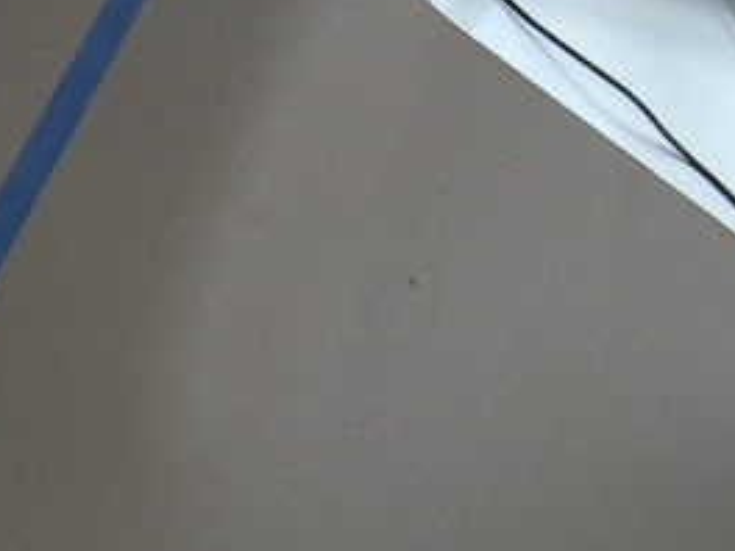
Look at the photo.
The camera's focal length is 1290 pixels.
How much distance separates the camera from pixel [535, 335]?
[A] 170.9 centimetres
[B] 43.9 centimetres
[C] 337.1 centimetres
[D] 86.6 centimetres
B

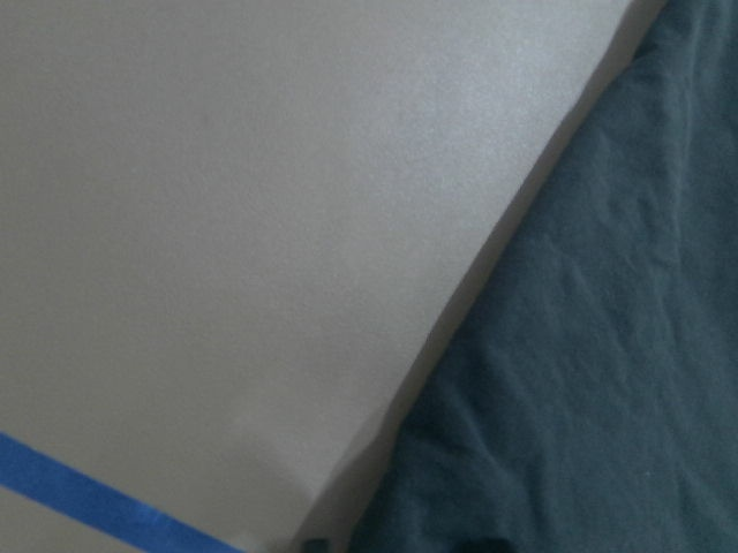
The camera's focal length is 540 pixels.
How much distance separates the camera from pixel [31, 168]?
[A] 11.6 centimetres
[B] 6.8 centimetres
A

